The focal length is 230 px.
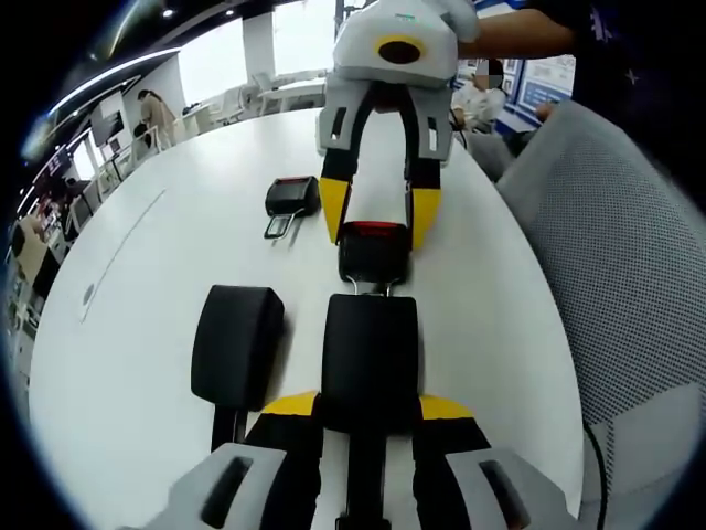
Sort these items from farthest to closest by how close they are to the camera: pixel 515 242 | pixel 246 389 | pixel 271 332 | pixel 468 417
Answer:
pixel 515 242
pixel 271 332
pixel 246 389
pixel 468 417

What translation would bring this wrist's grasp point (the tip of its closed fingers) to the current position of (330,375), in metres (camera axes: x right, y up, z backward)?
(-0.018, 0.014, 0.012)

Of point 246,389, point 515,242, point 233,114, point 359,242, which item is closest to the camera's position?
point 246,389

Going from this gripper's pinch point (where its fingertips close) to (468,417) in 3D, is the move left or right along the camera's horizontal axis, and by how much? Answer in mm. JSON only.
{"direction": "right", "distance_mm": 40}

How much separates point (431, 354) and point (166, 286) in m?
0.244

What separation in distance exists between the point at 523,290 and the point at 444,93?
175 mm

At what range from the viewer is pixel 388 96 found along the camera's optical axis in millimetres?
143

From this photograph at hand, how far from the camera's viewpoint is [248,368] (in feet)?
0.365

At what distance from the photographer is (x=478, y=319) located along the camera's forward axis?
0.157 meters

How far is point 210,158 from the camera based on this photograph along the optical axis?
13.69 inches

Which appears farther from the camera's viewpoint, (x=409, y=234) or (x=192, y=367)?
(x=409, y=234)

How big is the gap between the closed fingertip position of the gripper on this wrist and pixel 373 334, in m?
0.033

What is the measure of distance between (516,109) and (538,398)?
1.990m

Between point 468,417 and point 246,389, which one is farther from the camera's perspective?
point 246,389

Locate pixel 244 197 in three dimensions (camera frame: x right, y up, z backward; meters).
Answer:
(-0.145, 0.104, -0.248)

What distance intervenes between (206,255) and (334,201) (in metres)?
0.141

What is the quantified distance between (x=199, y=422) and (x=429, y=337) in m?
0.171

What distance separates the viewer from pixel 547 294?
169 mm

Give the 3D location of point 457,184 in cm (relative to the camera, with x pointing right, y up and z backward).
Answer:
(12.3, 12.4, -26.5)

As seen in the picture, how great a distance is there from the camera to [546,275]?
19.3 cm

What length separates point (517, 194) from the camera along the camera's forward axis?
237 millimetres

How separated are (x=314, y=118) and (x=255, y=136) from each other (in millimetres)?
149

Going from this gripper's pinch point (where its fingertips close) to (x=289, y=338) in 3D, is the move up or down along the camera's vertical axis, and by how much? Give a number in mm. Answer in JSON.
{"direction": "up", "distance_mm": 20}

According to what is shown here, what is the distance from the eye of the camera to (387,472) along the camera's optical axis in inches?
3.91

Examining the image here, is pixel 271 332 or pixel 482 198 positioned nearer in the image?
pixel 271 332

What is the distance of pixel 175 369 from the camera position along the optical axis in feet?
0.418

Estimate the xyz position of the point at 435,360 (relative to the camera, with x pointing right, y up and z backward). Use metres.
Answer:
(0.047, -0.051, -0.140)
